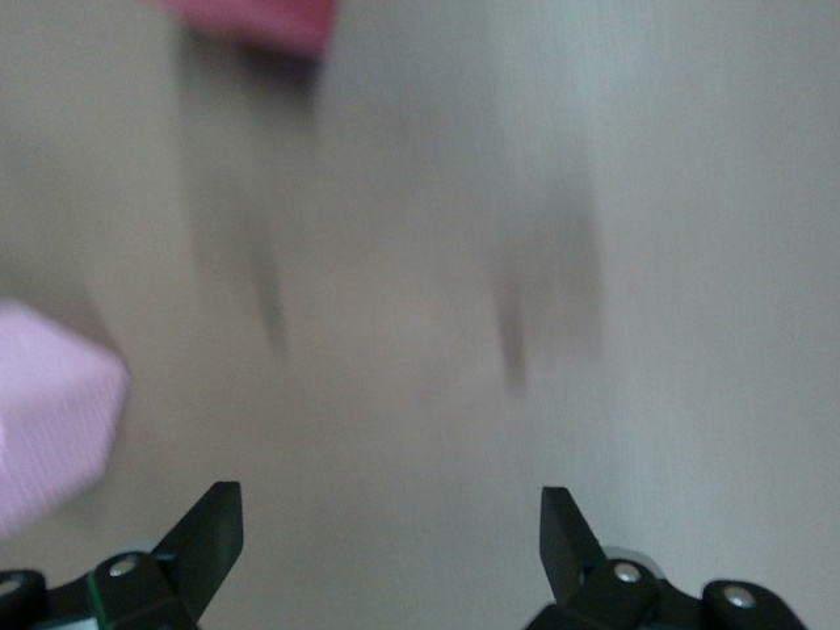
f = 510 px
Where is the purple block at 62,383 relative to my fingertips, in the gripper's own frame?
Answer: It's 139mm left, 32mm up and 46mm forward in the gripper's frame.
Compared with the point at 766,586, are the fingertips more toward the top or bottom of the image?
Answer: The fingertips are nearer the top of the image than the point at 766,586.
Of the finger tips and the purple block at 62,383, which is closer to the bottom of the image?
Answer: The finger tips are closer to the bottom edge than the purple block at 62,383.
